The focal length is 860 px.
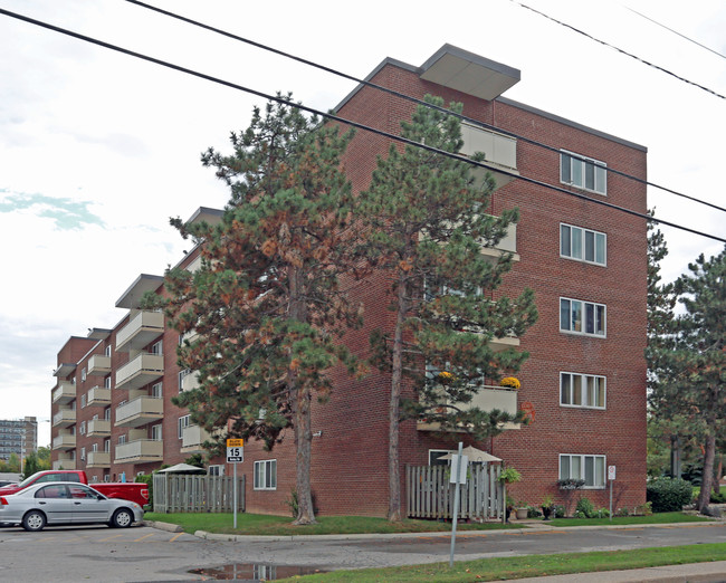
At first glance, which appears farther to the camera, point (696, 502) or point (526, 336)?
point (696, 502)

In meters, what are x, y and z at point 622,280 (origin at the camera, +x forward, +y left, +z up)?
(35.25, -10.66, 0.44)

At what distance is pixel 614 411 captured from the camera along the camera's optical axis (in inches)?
1335

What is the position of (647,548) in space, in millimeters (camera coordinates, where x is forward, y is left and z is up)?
(19578, -6478, -5867)

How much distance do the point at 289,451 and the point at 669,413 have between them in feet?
50.2

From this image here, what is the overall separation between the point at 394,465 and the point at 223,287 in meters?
7.68

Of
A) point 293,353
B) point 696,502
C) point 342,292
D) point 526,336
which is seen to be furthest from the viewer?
point 696,502

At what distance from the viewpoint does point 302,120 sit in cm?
2652

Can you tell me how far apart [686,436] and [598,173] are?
37.2 feet

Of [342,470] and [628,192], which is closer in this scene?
[342,470]

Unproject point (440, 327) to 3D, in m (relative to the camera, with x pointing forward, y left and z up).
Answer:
(25.08, -2.27, -1.06)

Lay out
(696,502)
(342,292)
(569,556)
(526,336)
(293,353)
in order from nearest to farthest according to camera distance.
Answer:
(569,556) < (293,353) < (342,292) < (526,336) < (696,502)

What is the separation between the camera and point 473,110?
32062mm

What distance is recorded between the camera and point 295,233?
952 inches

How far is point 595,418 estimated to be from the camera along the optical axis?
33219mm

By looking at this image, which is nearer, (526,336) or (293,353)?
(293,353)

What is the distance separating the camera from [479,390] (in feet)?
93.6

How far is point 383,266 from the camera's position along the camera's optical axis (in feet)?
84.7

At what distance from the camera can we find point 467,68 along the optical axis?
29984mm

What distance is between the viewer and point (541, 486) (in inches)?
1222

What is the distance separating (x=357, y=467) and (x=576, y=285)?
11605 millimetres

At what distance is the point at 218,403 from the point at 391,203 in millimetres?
7440

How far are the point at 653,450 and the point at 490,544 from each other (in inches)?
1951
